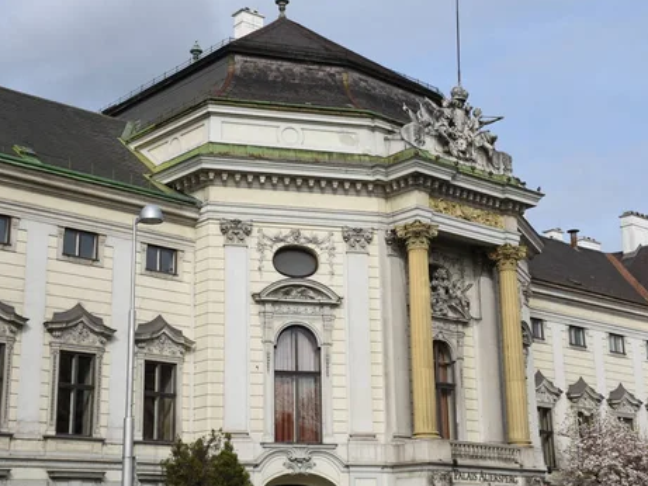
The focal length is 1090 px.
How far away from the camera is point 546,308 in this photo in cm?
4979

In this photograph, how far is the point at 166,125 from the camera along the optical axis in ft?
121

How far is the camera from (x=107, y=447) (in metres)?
31.1

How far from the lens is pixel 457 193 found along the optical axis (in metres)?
36.6

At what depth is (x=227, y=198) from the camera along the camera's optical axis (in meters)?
34.7

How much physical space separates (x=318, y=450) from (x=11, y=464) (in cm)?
913

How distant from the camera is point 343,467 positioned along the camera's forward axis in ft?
108

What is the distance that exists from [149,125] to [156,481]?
13.0 m

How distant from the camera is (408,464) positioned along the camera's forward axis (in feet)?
108

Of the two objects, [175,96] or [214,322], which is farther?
[175,96]

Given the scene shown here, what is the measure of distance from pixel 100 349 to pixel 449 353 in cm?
1184

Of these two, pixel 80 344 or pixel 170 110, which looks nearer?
pixel 80 344

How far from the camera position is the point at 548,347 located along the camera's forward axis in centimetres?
4923

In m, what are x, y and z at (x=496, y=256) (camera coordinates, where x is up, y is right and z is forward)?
(-0.46, 5.97, 37.84)

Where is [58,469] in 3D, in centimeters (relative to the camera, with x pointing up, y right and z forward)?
(-622, -727, 2973)

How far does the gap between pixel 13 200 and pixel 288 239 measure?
343 inches

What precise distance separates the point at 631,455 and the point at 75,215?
82.4 feet

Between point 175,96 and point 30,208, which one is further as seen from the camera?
point 175,96

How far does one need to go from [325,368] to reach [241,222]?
208 inches

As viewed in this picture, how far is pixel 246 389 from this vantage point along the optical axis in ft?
108

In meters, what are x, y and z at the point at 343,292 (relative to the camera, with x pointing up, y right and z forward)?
(-1.59, 0.63, 34.78)
